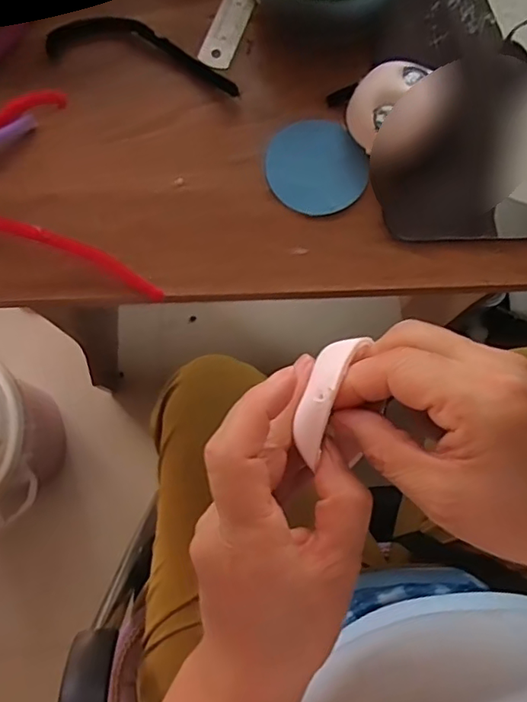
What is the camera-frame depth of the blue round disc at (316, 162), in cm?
30.8
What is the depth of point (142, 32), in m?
0.31
